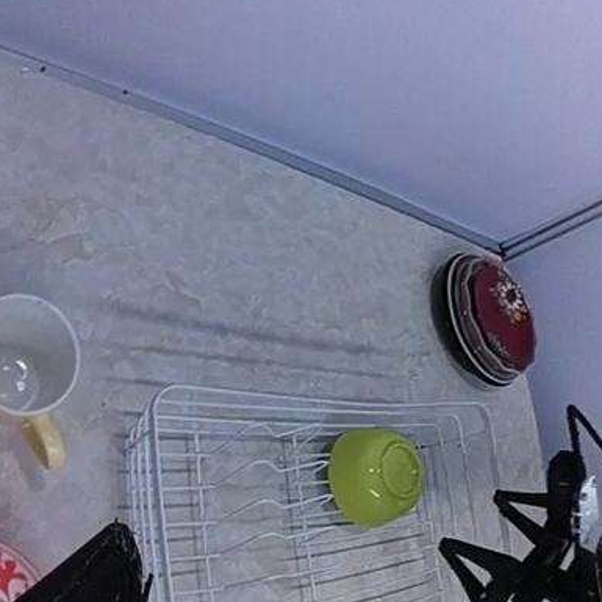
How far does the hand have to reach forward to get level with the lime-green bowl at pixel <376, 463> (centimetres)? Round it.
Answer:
About 33 cm along the axis.
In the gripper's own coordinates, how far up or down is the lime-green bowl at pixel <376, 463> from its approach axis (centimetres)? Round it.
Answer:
It's 30 cm down.
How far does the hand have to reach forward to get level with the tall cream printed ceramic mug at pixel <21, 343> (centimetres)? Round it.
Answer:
About 24 cm along the axis.
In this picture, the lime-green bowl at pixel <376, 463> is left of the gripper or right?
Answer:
Looks like right.
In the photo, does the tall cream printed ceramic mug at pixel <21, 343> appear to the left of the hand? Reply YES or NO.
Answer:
YES
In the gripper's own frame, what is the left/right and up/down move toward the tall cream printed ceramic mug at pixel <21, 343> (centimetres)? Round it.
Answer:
Shift 26 cm left and 11 cm down.
